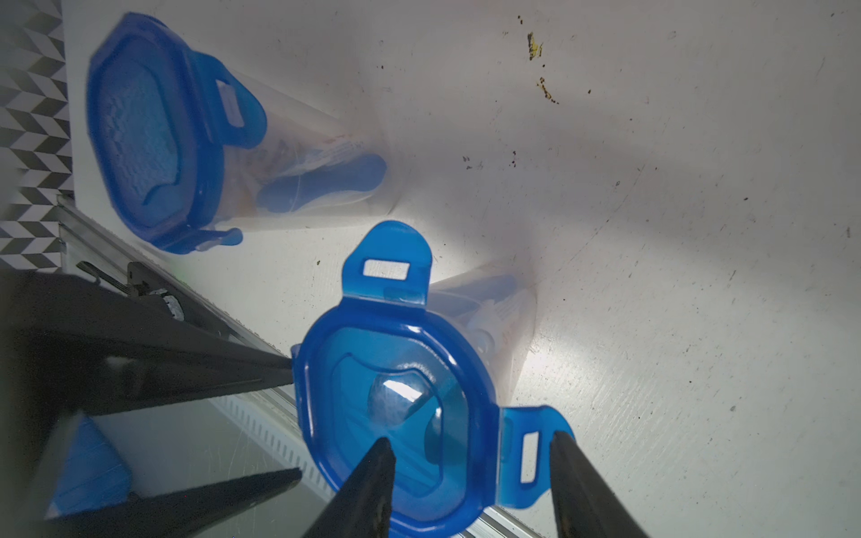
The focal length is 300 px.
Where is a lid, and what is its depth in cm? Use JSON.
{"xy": [163, 120], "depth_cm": 12.5}
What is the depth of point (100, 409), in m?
0.117
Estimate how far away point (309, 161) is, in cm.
16.6
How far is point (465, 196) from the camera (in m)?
0.230
